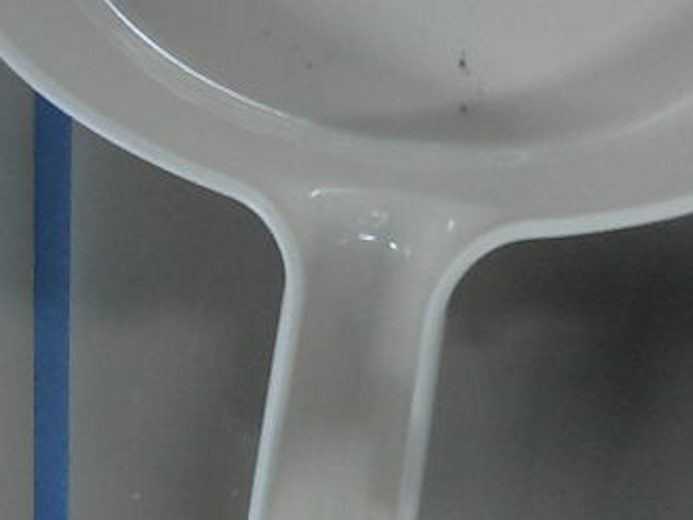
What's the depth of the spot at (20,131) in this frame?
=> Approximately 251 millimeters
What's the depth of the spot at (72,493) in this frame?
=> Approximately 263 millimeters
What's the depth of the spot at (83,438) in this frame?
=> Approximately 261 millimeters
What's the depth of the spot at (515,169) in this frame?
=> Approximately 233 millimeters
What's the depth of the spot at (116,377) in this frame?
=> Approximately 258 millimeters
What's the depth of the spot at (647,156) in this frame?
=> Approximately 225 millimeters
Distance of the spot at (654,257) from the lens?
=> Approximately 245 millimeters
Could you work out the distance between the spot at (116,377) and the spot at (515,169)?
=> Approximately 115 millimeters
